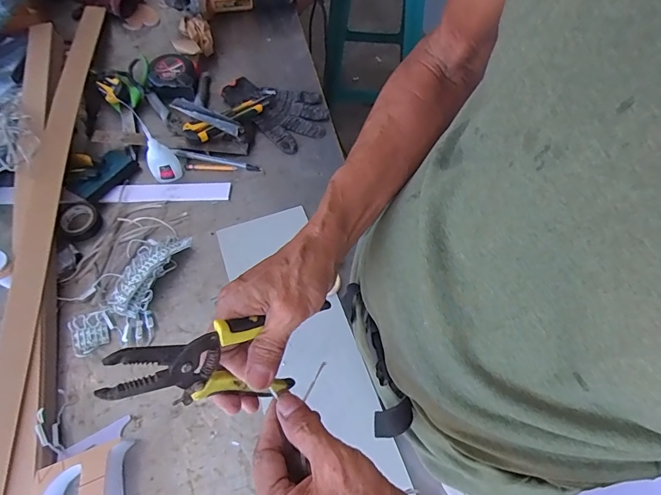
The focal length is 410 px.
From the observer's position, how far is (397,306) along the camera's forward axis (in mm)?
326

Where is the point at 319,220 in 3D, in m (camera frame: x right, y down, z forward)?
(-0.009, -0.022, 0.331)

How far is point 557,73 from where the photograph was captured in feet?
0.626

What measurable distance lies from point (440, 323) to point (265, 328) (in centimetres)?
12.6

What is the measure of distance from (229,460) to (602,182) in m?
0.478

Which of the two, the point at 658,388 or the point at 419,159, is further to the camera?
the point at 419,159

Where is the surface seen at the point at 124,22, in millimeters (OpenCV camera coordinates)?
(-420, -459, 843)

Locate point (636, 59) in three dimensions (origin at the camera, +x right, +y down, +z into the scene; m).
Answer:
(0.117, -0.072, 0.157)

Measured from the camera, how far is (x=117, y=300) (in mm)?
548

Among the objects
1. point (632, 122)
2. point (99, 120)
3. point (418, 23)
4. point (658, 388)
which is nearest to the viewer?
point (632, 122)

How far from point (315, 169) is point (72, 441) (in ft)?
1.640

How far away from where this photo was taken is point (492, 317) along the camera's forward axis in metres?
0.272

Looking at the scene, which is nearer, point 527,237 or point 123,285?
point 527,237

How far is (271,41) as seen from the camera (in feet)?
2.770

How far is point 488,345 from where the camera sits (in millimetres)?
276

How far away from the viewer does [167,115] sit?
72.4 centimetres

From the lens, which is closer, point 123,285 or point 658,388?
point 658,388

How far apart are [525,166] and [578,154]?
0.106 ft

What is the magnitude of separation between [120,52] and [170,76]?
0.580ft

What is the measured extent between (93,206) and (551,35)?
65.1cm

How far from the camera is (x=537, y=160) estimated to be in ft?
0.692

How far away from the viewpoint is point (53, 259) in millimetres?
591

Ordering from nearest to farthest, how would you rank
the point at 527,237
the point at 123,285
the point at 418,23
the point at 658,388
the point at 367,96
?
1. the point at 658,388
2. the point at 527,237
3. the point at 123,285
4. the point at 418,23
5. the point at 367,96
